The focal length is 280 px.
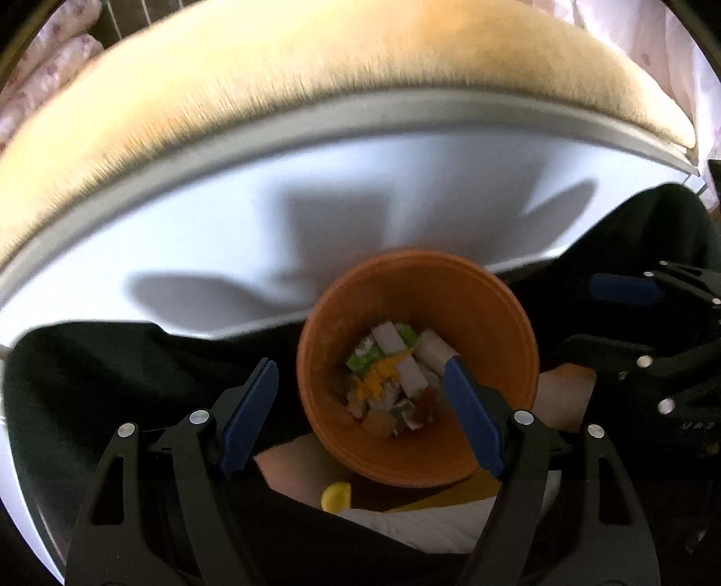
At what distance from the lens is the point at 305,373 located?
0.744ft

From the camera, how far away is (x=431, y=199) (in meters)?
0.194

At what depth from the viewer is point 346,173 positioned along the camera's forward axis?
0.151 metres

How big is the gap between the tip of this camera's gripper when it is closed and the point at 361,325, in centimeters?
18.0

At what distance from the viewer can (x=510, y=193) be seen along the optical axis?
0.204 metres

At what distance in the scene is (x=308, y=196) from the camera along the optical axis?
6.35 inches

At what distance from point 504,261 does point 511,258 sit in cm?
1.1

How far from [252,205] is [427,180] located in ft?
0.374

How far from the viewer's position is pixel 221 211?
0.149 m

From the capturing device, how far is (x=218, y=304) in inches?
10.16

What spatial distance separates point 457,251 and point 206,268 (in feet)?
0.820

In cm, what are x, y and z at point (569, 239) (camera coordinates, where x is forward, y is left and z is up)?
(33.2, -31.6, 8.3)

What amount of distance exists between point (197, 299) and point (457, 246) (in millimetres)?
273

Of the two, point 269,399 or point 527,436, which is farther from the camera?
point 269,399

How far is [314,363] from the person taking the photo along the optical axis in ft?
0.790

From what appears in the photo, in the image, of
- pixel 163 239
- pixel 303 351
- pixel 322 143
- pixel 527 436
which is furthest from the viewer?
pixel 303 351

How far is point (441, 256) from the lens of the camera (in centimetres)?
25.0

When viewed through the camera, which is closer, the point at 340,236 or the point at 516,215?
the point at 340,236

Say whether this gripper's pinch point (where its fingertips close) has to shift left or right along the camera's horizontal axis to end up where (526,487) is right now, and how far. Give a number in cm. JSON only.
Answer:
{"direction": "right", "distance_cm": 4.0}

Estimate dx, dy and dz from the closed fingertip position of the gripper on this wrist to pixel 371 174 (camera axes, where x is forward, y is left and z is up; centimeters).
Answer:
(2.6, -0.6, 10.7)

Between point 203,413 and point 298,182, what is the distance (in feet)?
0.419

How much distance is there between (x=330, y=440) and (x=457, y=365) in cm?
15.6

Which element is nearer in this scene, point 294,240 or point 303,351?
point 294,240

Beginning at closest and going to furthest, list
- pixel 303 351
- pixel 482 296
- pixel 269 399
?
pixel 269 399 < pixel 303 351 < pixel 482 296

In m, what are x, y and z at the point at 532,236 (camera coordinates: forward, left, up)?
(0.298, -0.214, 0.072)

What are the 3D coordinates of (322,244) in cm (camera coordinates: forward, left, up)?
(21.5, 3.2, 3.9)

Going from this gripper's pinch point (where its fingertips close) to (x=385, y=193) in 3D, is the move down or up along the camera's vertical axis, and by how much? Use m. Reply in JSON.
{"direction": "up", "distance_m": 0.101}
